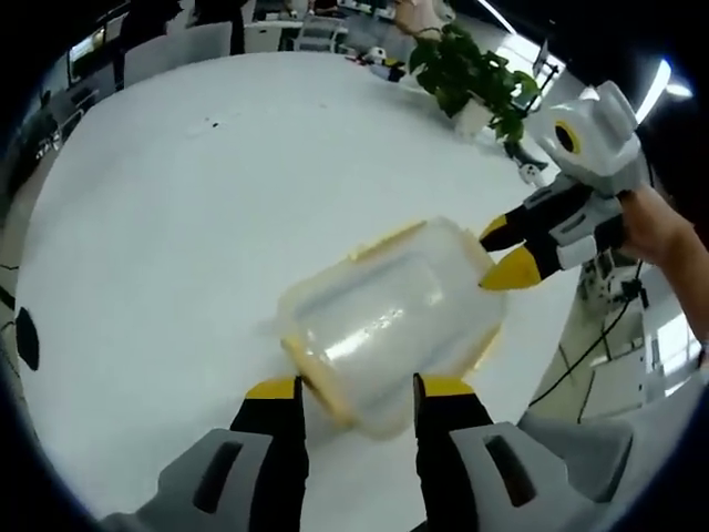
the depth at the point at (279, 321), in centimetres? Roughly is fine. 19 centimetres.
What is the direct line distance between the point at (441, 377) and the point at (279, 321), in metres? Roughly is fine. 0.14 metres.
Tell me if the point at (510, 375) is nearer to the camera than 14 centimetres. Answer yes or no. No.
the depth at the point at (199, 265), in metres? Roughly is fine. 0.18 metres.
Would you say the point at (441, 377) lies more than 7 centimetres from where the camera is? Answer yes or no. Yes.
